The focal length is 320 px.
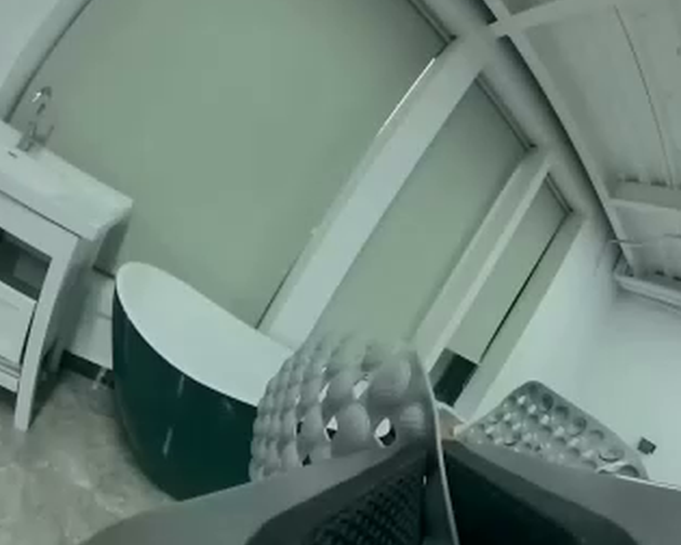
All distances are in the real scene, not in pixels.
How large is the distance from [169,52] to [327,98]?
30.47 inches

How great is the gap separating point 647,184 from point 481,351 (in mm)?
2026

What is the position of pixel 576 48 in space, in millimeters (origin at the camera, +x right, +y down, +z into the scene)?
(1340, -1406, 1416)

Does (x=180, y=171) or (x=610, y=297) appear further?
(x=610, y=297)

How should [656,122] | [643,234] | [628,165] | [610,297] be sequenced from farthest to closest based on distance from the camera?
[610,297], [643,234], [628,165], [656,122]

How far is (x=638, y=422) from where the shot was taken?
2.26 m

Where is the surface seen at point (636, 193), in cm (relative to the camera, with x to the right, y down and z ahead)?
(232.8, -67.4, 190.0)

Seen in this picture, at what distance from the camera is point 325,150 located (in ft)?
5.50

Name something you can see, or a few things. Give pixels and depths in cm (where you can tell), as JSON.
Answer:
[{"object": "bathtub", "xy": [178, 386], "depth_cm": 86.7}, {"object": "mat", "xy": [349, 405]}]

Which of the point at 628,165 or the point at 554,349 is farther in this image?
the point at 554,349

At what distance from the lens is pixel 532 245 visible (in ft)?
8.11

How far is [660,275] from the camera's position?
264.4 cm

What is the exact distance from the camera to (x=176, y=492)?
41.03 inches

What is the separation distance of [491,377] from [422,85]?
7.494ft

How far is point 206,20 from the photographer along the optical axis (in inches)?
51.09

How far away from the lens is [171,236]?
153.6 centimetres

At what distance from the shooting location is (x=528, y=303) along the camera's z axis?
2.48 metres

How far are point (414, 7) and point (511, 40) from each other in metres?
0.61
